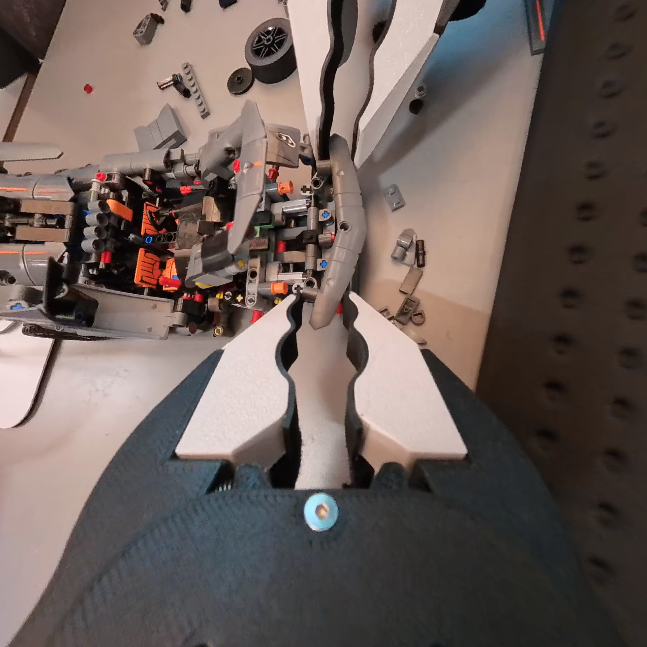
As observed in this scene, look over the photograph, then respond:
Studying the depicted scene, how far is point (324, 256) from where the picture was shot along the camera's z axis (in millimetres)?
161

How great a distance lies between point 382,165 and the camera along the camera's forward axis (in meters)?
0.182

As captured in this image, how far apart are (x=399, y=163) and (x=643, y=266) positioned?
135 mm

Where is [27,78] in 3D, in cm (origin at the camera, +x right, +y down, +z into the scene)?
(-34.8, -28.8, 31.8)

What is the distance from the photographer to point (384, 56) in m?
0.121

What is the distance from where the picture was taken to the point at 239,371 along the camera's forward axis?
0.085m

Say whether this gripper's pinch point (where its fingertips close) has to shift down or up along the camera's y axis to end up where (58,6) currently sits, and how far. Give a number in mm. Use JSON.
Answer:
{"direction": "up", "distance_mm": 353}

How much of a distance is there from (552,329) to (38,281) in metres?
0.266

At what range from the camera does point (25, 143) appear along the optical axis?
169mm

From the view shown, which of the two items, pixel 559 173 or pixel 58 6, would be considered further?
pixel 58 6

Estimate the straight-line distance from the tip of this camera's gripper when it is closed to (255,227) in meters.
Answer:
0.058

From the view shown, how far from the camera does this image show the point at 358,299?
122mm

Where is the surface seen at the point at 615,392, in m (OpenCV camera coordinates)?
(0.124, 0.029, 0.115)

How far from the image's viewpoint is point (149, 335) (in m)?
0.155

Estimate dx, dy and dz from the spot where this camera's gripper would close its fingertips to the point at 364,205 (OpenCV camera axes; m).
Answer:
(0.028, -0.063, 0.030)

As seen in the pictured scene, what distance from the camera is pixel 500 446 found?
0.064 metres

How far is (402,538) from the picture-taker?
4.6 centimetres

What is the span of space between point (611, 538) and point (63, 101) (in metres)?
0.539

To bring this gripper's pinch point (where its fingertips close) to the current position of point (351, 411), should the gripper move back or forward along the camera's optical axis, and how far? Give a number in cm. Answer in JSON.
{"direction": "back", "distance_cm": 7.9}

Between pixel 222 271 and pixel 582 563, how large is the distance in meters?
0.200

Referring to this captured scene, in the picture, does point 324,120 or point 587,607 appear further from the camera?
point 324,120

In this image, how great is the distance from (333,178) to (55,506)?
313mm

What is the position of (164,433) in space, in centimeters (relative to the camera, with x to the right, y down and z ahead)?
(-3.9, 2.7, 6.7)

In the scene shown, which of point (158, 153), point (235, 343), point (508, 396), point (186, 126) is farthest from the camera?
point (186, 126)

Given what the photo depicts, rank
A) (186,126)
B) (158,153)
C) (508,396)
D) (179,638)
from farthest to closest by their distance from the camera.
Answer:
(186,126) → (158,153) → (508,396) → (179,638)

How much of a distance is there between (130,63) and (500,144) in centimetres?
35.1

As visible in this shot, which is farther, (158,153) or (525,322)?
(158,153)
